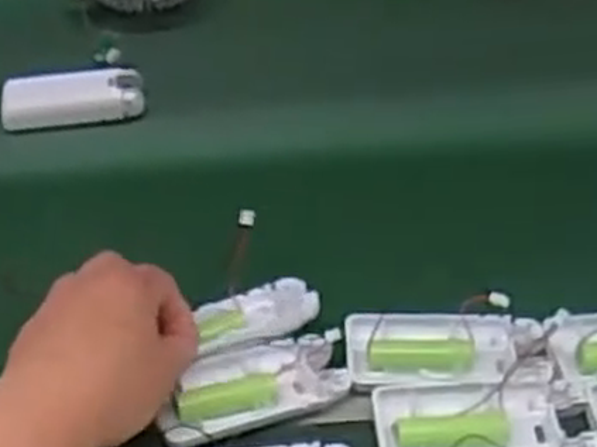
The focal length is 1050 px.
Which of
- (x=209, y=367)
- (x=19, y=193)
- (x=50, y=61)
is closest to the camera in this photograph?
(x=209, y=367)

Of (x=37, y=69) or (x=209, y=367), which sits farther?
(x=37, y=69)

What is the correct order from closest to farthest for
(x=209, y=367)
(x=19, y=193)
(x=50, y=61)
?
(x=209, y=367) → (x=19, y=193) → (x=50, y=61)

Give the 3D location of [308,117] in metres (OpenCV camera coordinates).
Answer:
(0.005, -0.068, 0.677)

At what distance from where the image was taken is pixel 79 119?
67.0cm

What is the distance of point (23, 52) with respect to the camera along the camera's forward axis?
0.710 meters

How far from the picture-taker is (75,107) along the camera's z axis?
66.9cm

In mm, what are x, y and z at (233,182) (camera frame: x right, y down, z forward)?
(-41, -26, 658)

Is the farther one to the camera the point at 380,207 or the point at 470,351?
the point at 380,207

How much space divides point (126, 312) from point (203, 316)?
0.104 metres

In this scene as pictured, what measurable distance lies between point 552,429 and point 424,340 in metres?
0.071

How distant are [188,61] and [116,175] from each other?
10.4 cm

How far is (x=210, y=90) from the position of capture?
0.690m

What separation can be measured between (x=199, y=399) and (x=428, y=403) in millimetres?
107

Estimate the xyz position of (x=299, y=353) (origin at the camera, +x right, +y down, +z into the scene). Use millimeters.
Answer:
(0, 65, 525)

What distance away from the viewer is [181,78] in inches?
27.42

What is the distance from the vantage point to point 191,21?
2.396 feet

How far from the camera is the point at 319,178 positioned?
2.170ft

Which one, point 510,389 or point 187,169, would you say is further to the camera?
point 187,169

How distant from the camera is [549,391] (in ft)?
1.658

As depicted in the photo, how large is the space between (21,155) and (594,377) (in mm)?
362

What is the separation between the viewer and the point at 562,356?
0.525 metres
